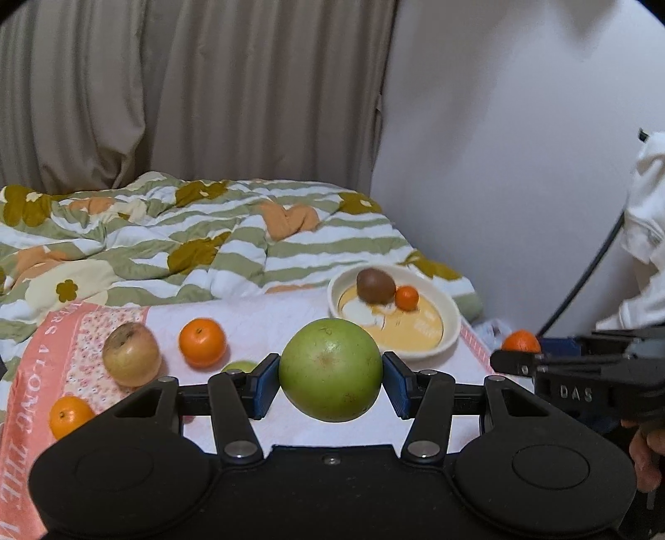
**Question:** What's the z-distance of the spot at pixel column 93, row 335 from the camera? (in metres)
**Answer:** approximately 0.328 m

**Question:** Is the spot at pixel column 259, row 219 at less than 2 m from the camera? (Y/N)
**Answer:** Y

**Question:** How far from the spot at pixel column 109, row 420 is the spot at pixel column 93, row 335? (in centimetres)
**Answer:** approximately 37.7 cm

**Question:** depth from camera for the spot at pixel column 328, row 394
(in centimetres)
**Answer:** approximately 12.1 cm

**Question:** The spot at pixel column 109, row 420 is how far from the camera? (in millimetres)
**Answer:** approximately 62 mm

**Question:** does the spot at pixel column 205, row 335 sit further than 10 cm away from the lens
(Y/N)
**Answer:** Y

